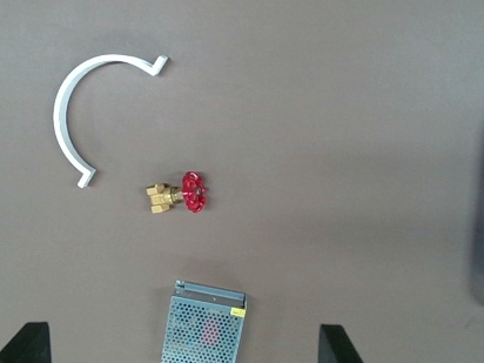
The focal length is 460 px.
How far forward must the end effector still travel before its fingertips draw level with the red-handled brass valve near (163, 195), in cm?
42.3
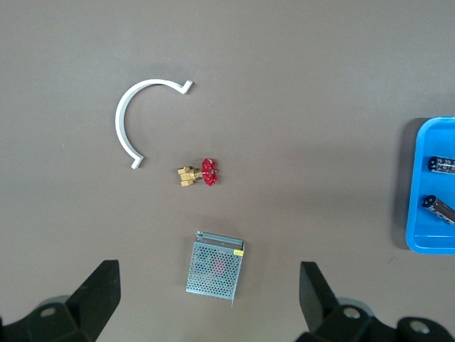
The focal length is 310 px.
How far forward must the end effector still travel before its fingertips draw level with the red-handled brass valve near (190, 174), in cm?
42.4
